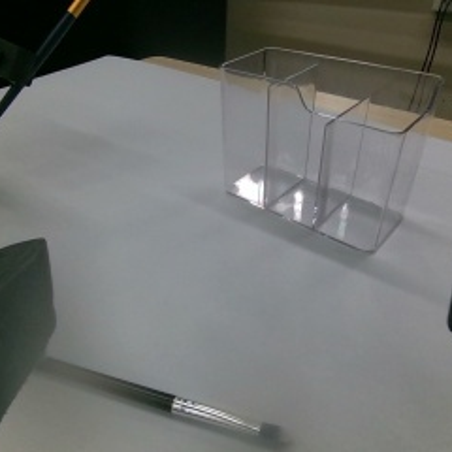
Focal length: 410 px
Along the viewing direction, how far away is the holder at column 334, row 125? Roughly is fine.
About 23 cm

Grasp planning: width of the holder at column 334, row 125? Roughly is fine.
About 13 cm

